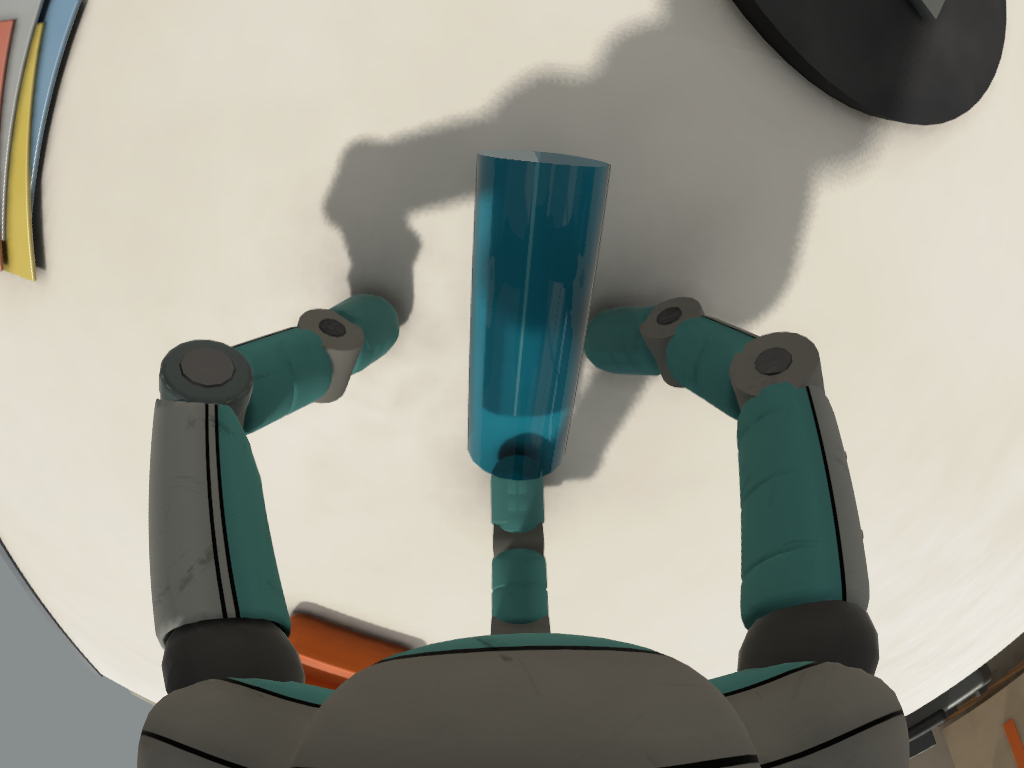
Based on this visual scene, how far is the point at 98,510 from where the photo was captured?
23.0 centimetres

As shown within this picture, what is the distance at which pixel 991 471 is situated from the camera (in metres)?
0.23

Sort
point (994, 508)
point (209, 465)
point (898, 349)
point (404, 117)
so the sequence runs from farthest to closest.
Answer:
point (994, 508) > point (898, 349) > point (404, 117) > point (209, 465)

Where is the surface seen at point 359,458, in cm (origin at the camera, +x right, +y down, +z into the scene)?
(-6.8, 3.3, 19.5)

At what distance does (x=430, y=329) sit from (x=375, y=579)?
17.1cm

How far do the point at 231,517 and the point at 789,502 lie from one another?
3.59 inches

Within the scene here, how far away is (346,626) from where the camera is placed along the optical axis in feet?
0.95

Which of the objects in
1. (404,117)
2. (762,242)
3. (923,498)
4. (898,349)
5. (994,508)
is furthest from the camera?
(994,508)

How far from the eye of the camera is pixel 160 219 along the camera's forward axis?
13.1 cm

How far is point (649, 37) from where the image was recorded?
0.11 m

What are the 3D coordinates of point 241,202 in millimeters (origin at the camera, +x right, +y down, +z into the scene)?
(-93, -63, 131)

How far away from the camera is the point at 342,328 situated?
122mm

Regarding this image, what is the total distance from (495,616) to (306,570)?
154 mm

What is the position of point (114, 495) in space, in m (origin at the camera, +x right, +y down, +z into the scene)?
(-0.264, 0.074, 0.219)

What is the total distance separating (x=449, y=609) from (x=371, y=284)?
0.21 metres

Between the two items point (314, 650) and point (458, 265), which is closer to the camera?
point (458, 265)

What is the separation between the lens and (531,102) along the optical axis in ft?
0.39

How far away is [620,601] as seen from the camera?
0.27 metres

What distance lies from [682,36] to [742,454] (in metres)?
0.12

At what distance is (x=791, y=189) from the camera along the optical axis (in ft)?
0.43

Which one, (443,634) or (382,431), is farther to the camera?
(443,634)

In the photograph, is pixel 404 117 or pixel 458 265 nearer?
pixel 404 117

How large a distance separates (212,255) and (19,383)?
0.676 feet
